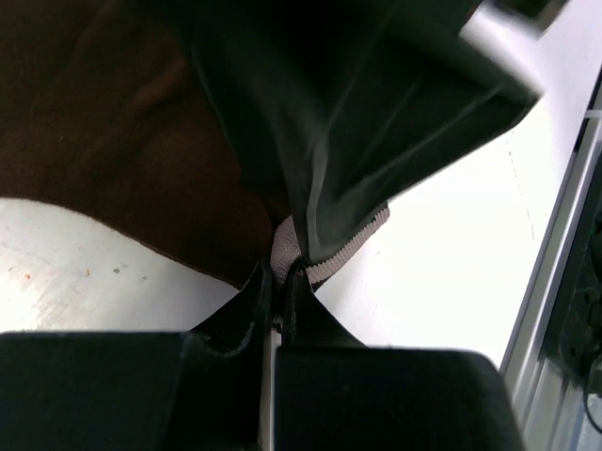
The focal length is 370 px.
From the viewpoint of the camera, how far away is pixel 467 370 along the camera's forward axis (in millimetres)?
32

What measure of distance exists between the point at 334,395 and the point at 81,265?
129 mm

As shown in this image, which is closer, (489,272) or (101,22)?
(101,22)

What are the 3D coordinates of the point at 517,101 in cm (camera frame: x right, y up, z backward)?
(5.2, 3.0, -8.6)

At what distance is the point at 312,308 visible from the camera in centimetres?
9.7

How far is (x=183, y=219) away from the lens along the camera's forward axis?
147 millimetres

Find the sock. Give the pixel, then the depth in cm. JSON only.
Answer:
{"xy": [122, 142], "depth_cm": 13.8}

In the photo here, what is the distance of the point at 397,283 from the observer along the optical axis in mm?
192

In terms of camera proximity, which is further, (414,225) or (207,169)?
(414,225)

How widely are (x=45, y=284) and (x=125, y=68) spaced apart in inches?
3.33

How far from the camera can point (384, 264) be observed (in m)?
0.190

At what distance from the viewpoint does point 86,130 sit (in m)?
0.133

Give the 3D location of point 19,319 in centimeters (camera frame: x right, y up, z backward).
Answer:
(-9.3, -3.1, -12.1)

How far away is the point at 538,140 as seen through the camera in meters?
0.265

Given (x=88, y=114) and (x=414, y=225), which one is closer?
(x=88, y=114)

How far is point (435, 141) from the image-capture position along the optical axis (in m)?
0.096

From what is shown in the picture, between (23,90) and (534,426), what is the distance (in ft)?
1.015

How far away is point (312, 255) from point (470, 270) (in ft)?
0.466
